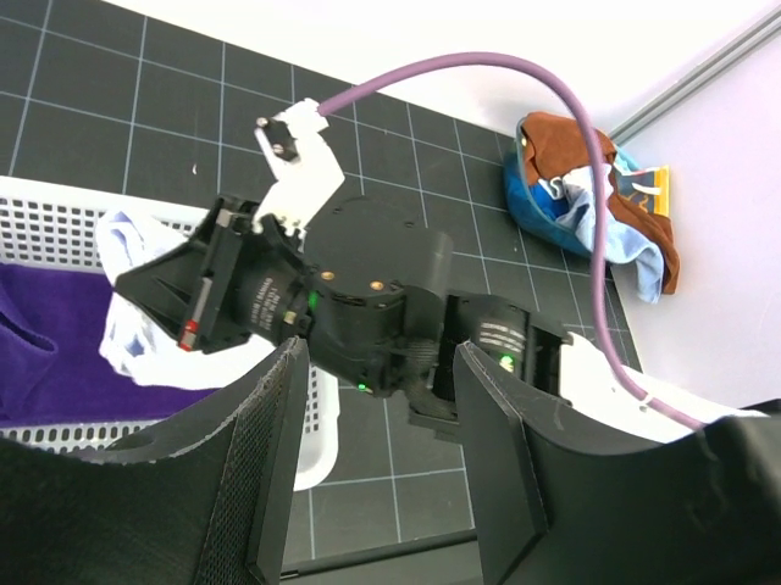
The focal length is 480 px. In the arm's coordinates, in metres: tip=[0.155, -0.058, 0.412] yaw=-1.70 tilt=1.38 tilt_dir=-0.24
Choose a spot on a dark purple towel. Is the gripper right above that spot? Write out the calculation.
Dark purple towel: pixel (55, 377)
Where the gripper would land: (188, 481)
Gap right in the picture ~ -0.130 m
Gap up in the picture ~ 0.079 m
Picture right, in the arm's axes = (cos(yaw), sin(yaw)) = (cos(-1.70), sin(-1.70)) = (-0.129, -0.992)
Picture up, in the arm's axes = (-sin(yaw), cos(yaw)) = (0.992, -0.129)
Move = gap right * picture right + gap up * picture up = -0.130 * (-0.129, -0.992) + 0.079 * (0.992, -0.129) = (0.095, 0.119) m
New position = tip + move = (0.155, -0.058) + (0.095, 0.119) = (0.250, 0.061) m
Length of the move = sqrt(0.095**2 + 0.119**2) = 0.152 m
Lined up (within 0.02 m)? 0.152 >= 0.02, so no
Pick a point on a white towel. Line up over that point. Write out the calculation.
White towel: pixel (137, 347)
Where the gripper would land: (188, 481)
Gap right in the picture ~ -0.070 m
Gap up in the picture ~ 0.066 m
Picture right, in the arm's axes = (cos(yaw), sin(yaw)) = (cos(-1.70), sin(-1.70)) = (-0.129, -0.992)
Picture up, in the arm's axes = (-sin(yaw), cos(yaw)) = (0.992, -0.129)
Move = gap right * picture right + gap up * picture up = -0.070 * (-0.129, -0.992) + 0.066 * (0.992, -0.129) = (0.075, 0.061) m
New position = tip + move = (0.155, -0.058) + (0.075, 0.061) = (0.230, 0.003) m
Length of the move = sqrt(0.075**2 + 0.061**2) = 0.097 m
Already lined up (within 0.02 m)? 0.097 >= 0.02, so no
